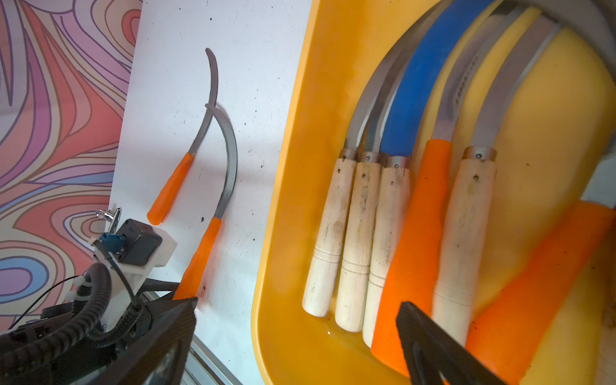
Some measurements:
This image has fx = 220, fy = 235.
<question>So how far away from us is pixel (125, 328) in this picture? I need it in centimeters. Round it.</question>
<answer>21 cm.</answer>
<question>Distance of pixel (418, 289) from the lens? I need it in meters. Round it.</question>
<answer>0.14 m.</answer>
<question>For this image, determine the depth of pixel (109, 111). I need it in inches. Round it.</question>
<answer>22 in.</answer>
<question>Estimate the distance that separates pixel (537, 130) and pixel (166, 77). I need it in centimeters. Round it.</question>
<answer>55 cm.</answer>
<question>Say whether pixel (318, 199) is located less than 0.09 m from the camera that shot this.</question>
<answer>No.</answer>
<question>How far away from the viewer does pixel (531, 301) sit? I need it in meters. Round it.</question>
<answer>0.12 m.</answer>
